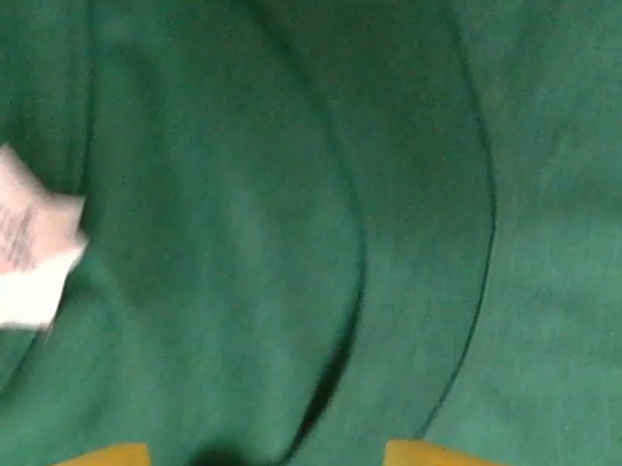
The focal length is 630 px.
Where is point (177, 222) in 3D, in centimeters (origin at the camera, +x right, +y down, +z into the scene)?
(-2.5, -0.2, 11.7)

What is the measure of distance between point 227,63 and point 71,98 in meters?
0.03

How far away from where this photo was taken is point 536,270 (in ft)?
0.42

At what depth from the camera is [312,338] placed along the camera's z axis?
129 millimetres

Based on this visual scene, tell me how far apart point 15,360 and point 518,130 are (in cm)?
10.9

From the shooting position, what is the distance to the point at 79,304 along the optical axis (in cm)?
12.1

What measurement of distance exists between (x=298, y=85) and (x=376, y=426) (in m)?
0.08

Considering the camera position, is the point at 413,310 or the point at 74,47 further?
the point at 413,310

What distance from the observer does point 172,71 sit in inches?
4.22

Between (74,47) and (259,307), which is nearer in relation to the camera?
(74,47)

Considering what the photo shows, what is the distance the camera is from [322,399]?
0.13 meters

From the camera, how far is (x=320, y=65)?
11.0cm

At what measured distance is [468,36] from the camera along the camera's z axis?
111mm

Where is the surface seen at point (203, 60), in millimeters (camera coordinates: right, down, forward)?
(-19, -30, 107)

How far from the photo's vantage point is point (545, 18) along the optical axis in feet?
0.36

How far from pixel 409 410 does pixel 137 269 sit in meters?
0.07

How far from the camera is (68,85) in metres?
0.11

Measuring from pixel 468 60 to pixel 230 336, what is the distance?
0.07 m

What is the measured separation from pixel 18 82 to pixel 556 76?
0.10m

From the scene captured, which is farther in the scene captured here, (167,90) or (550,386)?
(550,386)

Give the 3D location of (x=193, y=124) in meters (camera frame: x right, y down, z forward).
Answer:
(-0.021, -0.019, 0.111)
